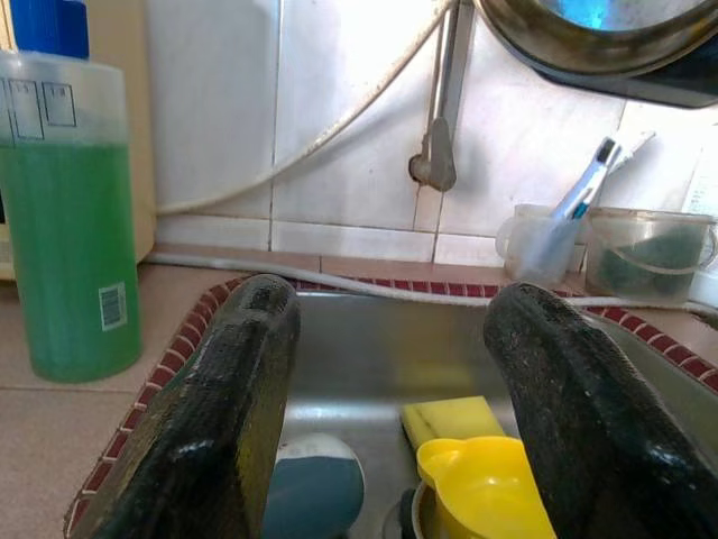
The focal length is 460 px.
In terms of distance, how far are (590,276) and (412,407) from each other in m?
0.236

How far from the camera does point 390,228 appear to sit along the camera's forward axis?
520mm

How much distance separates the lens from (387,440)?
1.493ft

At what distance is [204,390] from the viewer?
0.202 ft

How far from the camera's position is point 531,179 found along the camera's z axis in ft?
1.704

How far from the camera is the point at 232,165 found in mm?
474

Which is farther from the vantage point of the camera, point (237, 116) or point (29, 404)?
point (237, 116)

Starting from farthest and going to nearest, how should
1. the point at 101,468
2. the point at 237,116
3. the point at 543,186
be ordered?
the point at 543,186 → the point at 237,116 → the point at 101,468

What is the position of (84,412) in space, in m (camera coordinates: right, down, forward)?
(-0.144, 0.077, 0.235)

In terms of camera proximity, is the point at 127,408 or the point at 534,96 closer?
the point at 127,408

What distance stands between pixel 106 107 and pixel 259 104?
0.246 meters

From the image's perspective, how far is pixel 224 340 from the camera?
0.070 metres

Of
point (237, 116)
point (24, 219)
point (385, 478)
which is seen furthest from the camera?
point (237, 116)

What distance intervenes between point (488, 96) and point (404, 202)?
5.66 inches

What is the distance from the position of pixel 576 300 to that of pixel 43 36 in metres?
0.466

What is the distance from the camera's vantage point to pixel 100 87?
22.6 centimetres

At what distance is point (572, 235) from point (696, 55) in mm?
210

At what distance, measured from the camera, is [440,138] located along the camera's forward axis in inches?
16.61

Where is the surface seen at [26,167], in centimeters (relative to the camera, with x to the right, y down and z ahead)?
(-16.0, -4.7, 21.6)

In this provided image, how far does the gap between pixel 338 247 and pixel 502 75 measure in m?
0.255

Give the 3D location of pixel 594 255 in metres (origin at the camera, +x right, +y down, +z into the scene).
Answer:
(0.245, -0.010, 0.472)

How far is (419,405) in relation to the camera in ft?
1.571
